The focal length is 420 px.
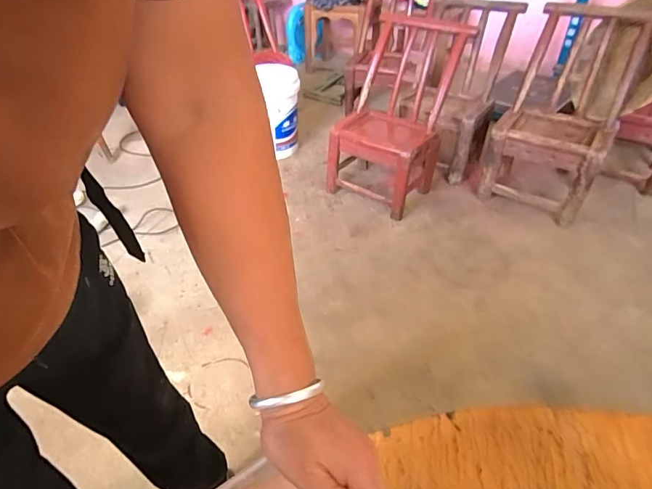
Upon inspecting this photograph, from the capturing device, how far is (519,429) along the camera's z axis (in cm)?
44.5

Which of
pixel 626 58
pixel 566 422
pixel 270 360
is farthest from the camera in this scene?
pixel 626 58

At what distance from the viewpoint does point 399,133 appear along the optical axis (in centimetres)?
179.0

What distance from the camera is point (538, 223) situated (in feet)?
5.63

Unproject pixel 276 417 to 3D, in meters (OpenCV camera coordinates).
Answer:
(-0.037, 0.131, 0.309)

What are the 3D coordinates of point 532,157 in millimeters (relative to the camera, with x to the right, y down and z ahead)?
(753, -312, 1616)

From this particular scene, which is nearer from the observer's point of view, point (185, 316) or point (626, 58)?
point (185, 316)

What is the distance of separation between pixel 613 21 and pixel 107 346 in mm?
1783

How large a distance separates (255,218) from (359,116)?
1.50 m

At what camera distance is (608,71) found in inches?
60.42

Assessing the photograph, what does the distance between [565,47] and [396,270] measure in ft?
5.23

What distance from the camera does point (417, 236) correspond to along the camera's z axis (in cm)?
164.4

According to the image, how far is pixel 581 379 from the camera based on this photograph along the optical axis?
46.80 inches

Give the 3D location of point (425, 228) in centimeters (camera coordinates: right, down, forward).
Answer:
(40.2, -5.9, 176.0)

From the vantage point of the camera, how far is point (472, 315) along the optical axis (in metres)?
1.40

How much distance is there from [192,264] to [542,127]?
1381mm

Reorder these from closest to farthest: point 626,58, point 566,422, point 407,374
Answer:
point 566,422 < point 407,374 < point 626,58

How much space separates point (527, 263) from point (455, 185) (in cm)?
49.5

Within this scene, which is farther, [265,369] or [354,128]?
[354,128]

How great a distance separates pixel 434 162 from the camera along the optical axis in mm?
1832

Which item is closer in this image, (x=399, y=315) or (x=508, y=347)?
(x=508, y=347)

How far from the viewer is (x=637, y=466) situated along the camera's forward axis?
41.4cm

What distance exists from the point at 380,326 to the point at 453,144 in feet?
2.94
